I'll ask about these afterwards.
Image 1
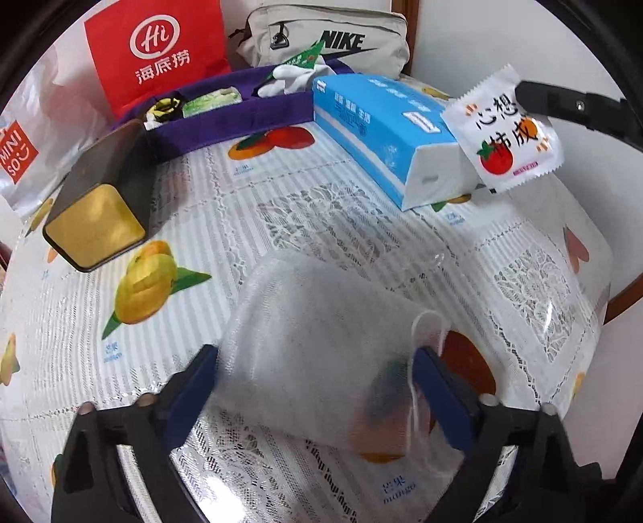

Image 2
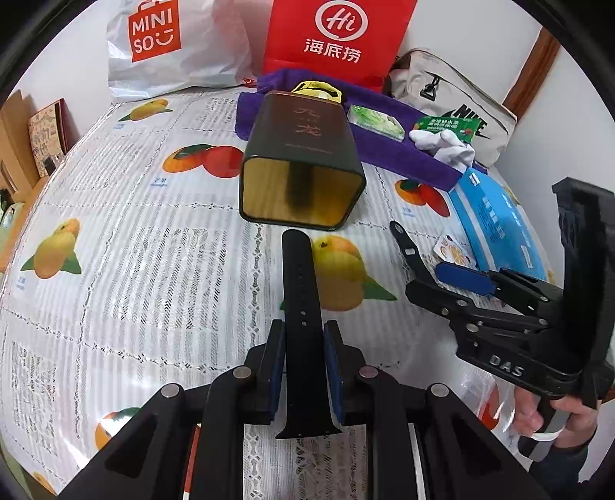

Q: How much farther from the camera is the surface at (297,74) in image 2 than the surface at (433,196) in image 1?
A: 13.7cm
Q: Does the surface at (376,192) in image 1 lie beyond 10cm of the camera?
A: yes
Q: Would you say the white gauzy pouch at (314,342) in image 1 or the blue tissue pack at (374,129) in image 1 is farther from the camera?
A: the blue tissue pack
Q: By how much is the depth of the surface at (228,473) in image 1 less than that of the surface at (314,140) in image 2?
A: 5.5cm
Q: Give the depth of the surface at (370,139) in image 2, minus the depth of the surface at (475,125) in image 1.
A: 12.1cm
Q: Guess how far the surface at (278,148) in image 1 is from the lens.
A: ~20.7cm
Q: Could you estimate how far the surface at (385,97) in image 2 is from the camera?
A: ~33.1cm
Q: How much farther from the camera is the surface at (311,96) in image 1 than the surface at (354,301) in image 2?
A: 4.6cm
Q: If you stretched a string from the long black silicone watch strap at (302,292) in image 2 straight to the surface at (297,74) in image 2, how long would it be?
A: ~37.5cm
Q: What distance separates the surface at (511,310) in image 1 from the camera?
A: ~12.6cm
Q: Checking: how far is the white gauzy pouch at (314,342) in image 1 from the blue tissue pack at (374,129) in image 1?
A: ~14.2cm
